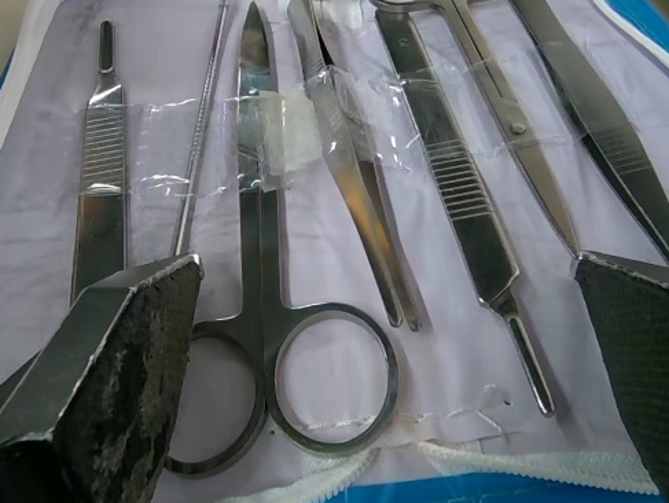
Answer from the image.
[request] Which object, point [443, 325] or point [390, 107], has more distance to the camera?
[reply] Point [390, 107]
[request] Need to know the nearer one: the instruments @ [349, 188] or point [394, 462].
[reply] Point [394, 462]
[request] How far is point [563, 300] from where the picture was taken, in centimeters?
[reply] 9.9 cm
[request] Please estimate how far point [394, 462] lies from the instruments @ [349, 188]. In centimeters, please.
[reply] 5.5 cm
[request] How far do you reckon point [607, 338] is from point [316, 168], in centimeters?
[reply] 6.7 cm
[request] Please tell me the depth of point [260, 489] as seen from the camera. In centimeters, please.
[reply] 8.5 cm
